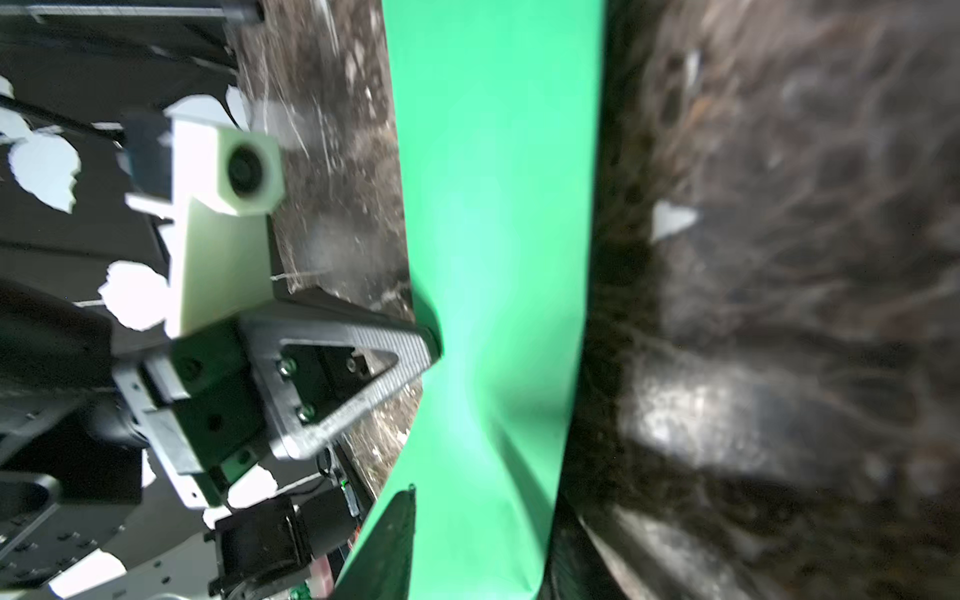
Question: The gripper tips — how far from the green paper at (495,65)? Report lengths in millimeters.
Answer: 101 mm away.

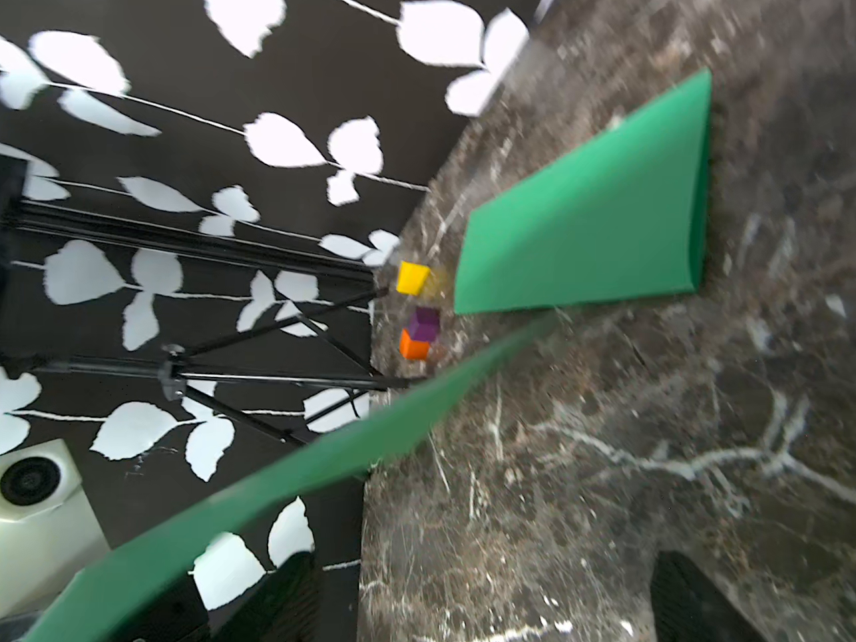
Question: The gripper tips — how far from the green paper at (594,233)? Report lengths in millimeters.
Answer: 233 mm away.

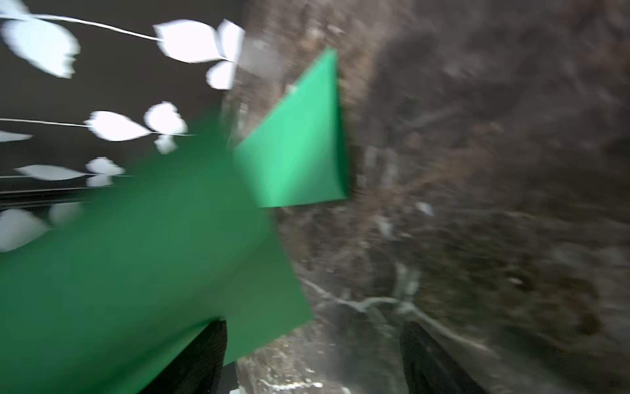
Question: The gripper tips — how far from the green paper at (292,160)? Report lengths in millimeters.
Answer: 171 mm away.

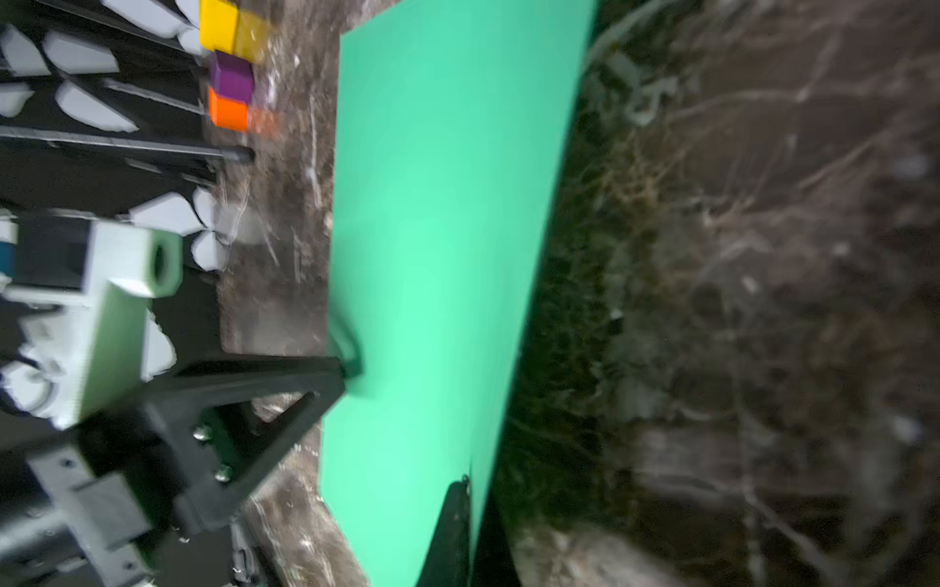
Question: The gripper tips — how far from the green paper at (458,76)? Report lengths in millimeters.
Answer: 123 mm away.

